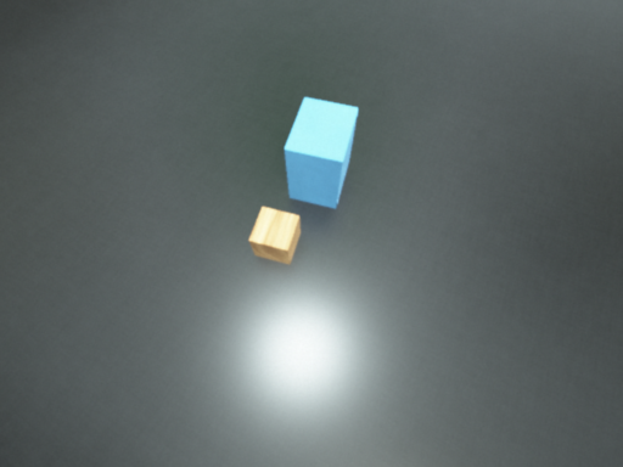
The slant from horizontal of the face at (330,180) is 90 deg.
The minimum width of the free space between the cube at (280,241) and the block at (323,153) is 3.2 cm.
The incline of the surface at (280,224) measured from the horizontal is 0 deg.
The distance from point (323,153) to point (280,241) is 7.2 cm.
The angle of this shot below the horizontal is 64 deg.
